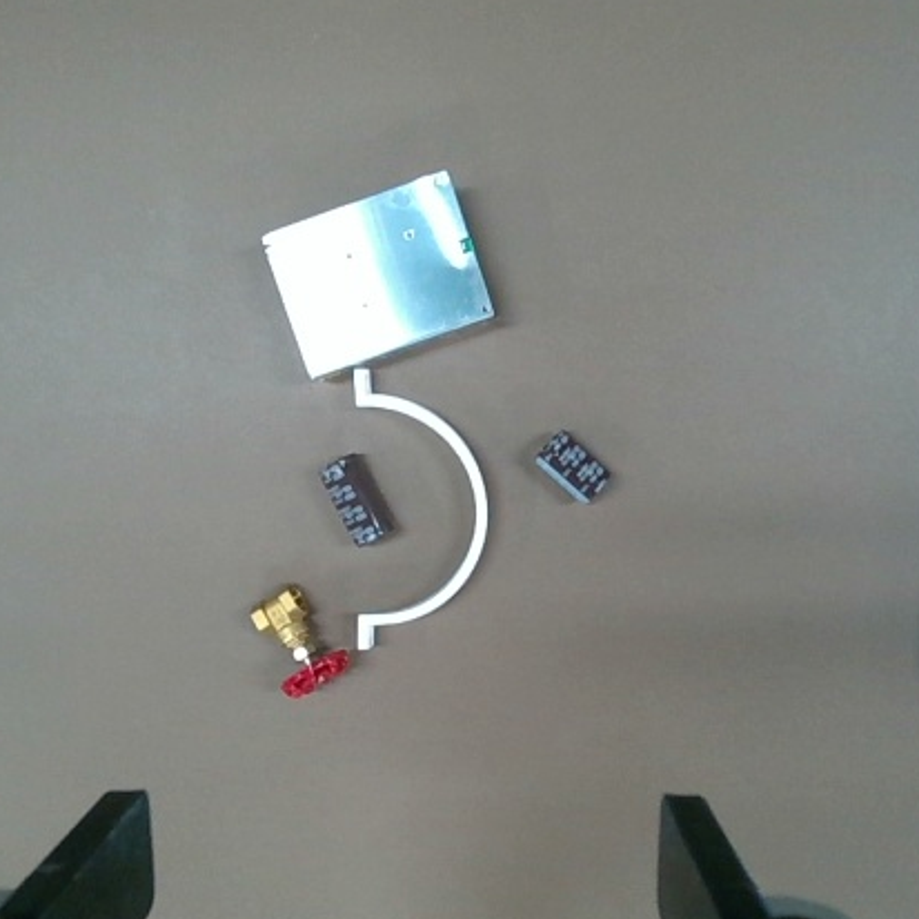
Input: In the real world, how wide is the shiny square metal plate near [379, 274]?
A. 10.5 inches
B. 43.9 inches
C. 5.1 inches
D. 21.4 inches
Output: C
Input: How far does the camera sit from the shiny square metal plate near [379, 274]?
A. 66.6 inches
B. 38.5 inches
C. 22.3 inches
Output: C
